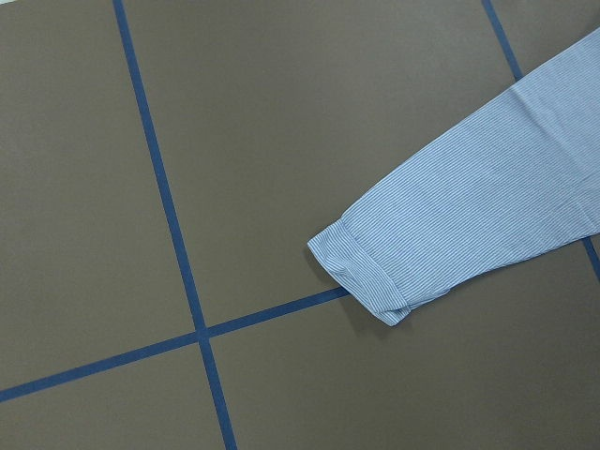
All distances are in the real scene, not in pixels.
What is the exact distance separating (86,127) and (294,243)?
9.52 inches

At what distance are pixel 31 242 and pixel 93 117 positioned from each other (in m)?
0.138

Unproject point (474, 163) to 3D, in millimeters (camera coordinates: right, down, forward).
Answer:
(183, -67, 457)

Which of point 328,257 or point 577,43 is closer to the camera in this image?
point 328,257

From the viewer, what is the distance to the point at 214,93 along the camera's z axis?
45.7 cm

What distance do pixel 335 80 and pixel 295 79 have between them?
4.2cm

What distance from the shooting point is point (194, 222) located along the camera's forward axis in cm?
43.1

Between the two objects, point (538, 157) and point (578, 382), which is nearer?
point (578, 382)

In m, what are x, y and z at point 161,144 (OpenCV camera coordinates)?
(-0.141, -0.084, 0.443)

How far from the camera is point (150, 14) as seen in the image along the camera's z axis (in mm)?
470

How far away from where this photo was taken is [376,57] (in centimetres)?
47.4

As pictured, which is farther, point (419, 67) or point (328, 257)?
point (419, 67)

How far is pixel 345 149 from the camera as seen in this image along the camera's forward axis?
0.453m

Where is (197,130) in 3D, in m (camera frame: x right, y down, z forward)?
(-0.106, -0.100, 0.448)

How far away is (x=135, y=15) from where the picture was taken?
46.8 cm

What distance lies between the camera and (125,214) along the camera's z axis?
42.8 centimetres

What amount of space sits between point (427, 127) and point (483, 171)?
7.5cm

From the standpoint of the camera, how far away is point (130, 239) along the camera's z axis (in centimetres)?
42.4

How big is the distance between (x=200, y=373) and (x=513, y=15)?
51.2cm

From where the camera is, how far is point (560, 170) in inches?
18.19

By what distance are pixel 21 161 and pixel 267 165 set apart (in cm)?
24.5
